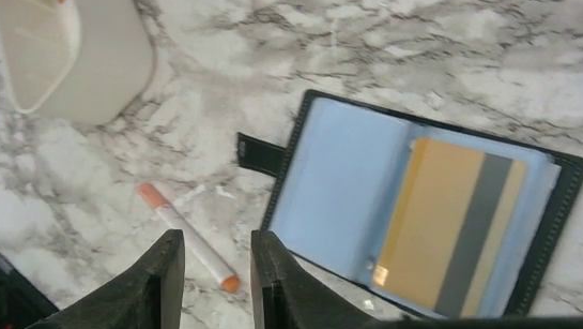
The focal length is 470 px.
finger-to-card holder at (x=420, y=205) gap: 14.1 centimetres.
